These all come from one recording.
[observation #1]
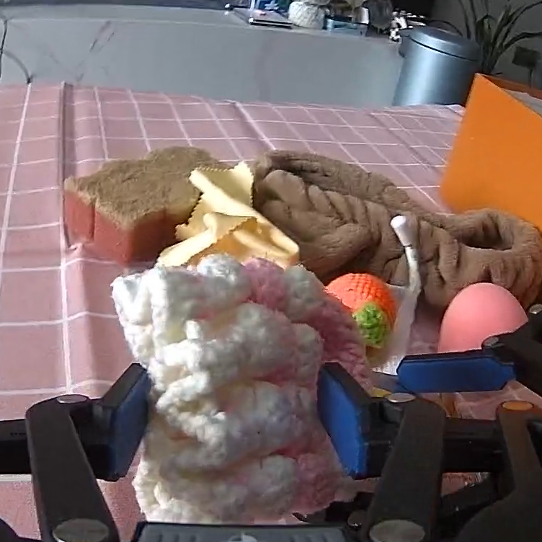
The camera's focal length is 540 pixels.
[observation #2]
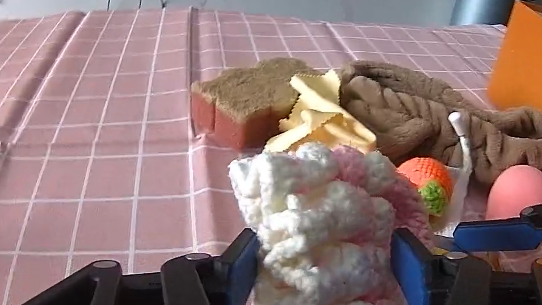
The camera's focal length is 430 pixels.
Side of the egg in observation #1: right.
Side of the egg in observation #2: right.
